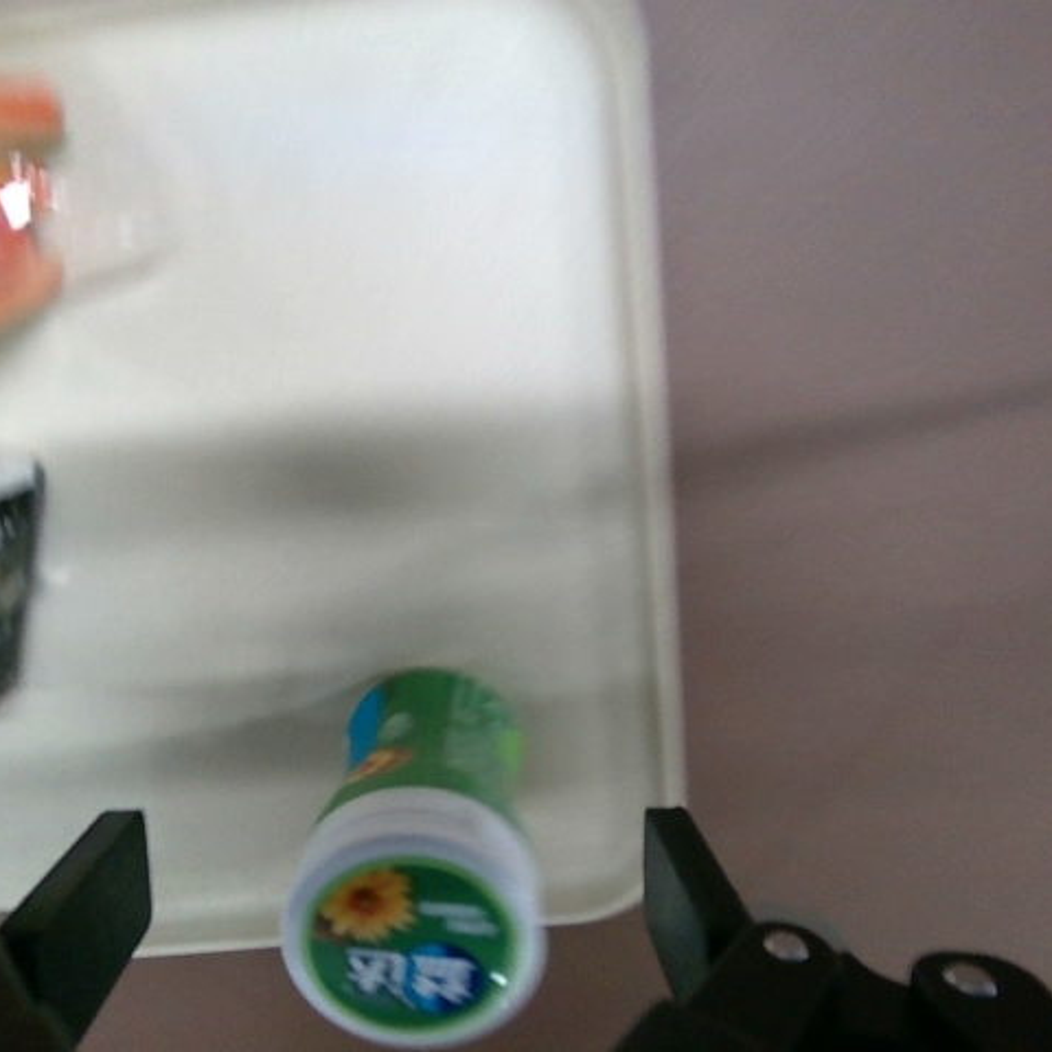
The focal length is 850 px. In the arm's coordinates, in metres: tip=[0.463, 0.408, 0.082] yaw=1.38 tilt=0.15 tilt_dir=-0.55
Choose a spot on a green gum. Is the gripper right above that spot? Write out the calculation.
Green gum: at (415, 866)
Where the gripper would land: (440, 628)
Error right in the picture ~ 0.001 m
Error up in the picture ~ -0.016 m
Picture right, in the arm's axes = (cos(yaw), sin(yaw)) = (cos(1.38), sin(1.38)) = (0.190, 0.982)
Picture up, in the arm's axes = (-sin(yaw), cos(yaw)) = (-0.982, 0.190)
Move = error right * picture right + error up * picture up = 0.001 * (0.190, 0.982) + (-0.016) * (-0.982, 0.190) = (0.016, -0.002) m
Goal = tip + move = (0.463, 0.408) + (0.016, -0.002) = (0.479, 0.406) m
Distance to move = sqrt(0.016**2 + (-0.002)**2) = 0.016 m
Lined up (within 0.02 m)? 0.016 < 0.02, so yes
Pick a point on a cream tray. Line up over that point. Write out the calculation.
Cream tray: at (360, 332)
Where the gripper would land: (440, 628)
Error right in the picture ~ -0.019 m
Error up in the picture ~ 0.084 m
Picture right, in the arm's axes = (cos(yaw), sin(yaw)) = (cos(1.38), sin(1.38)) = (0.190, 0.982)
Picture up, in the arm's axes = (-sin(yaw), cos(yaw)) = (-0.982, 0.190)
Move = error right * picture right + error up * picture up = -0.019 * (0.190, 0.982) + 0.084 * (-0.982, 0.190) = (-0.086, -0.003) m
Goal = tip + move = (0.463, 0.408) + (-0.086, -0.003) = (0.377, 0.405) m
Distance to move = sqrt((-0.086)**2 + (-0.003)**2) = 0.086 m
Lined up to begin with (within 0.02 m)? 0.086 >= 0.02, so no
